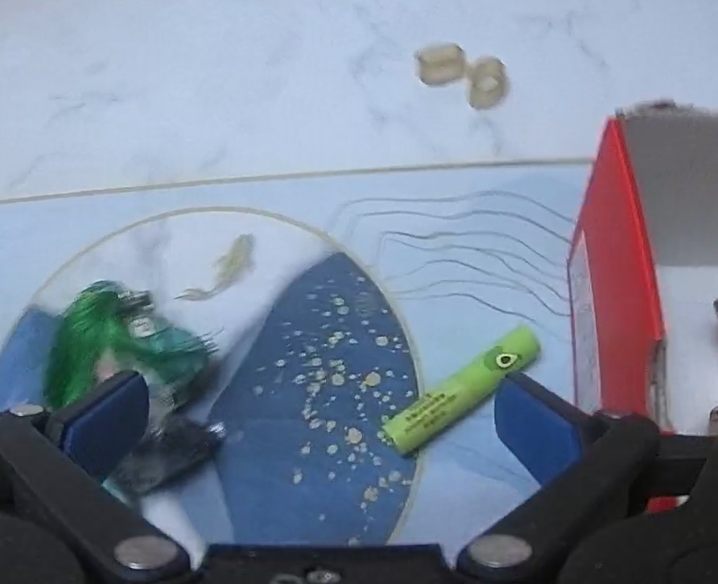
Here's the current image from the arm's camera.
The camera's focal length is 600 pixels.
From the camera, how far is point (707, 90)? 0.347m
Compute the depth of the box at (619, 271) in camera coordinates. 0.202m
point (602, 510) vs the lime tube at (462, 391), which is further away the lime tube at (462, 391)
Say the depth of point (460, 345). 0.287m
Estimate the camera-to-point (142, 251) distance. 0.335m
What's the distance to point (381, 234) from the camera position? 0.322m
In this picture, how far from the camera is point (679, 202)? 0.244m
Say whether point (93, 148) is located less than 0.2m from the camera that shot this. no
